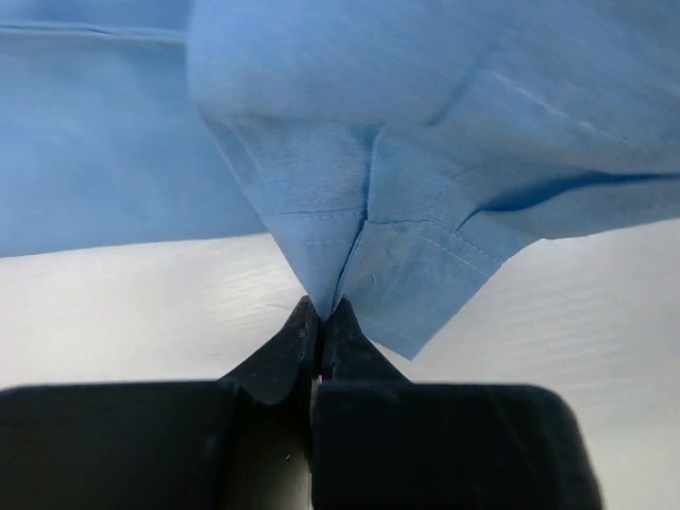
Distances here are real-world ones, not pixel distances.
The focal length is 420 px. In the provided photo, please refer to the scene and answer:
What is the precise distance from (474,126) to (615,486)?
0.541 feet

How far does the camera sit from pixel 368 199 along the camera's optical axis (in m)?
0.14

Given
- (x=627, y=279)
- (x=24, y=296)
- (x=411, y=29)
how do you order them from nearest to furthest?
(x=411, y=29), (x=627, y=279), (x=24, y=296)

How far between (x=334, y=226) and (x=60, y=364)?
145 millimetres

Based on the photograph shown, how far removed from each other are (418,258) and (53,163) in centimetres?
13.6

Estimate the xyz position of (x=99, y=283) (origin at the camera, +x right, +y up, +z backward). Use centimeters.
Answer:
(-9.8, -0.9, -16.7)

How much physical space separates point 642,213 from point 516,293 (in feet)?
0.16

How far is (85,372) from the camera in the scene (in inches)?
7.29

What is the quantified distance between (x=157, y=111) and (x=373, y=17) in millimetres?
78

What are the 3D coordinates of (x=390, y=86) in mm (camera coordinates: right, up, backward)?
(15, 54, -128)

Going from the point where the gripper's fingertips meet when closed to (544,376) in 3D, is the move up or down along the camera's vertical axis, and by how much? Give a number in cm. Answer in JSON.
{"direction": "down", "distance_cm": 2.9}

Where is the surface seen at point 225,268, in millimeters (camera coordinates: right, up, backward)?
(-45, -3, -158)

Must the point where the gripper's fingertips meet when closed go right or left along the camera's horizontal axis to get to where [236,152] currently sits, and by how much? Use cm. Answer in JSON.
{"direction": "left", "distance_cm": 3.1}

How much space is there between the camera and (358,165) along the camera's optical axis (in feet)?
0.45

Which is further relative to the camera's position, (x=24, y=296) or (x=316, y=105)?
(x=24, y=296)

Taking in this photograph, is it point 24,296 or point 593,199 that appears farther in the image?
point 24,296

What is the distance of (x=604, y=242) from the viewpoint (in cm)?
14.0

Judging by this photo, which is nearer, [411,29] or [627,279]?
[411,29]

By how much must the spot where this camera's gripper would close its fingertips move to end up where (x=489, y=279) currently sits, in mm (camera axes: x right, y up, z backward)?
(59, 9, -1)

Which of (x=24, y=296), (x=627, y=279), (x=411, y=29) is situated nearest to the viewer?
(x=411, y=29)

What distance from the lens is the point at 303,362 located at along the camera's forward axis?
0.09 metres

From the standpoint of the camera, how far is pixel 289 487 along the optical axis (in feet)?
0.23

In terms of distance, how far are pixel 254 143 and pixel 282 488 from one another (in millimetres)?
109

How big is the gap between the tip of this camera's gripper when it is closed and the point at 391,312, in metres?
0.02

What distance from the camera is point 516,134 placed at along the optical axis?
0.435 feet

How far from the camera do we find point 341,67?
4.92 inches

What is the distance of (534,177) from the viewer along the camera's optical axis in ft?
0.46
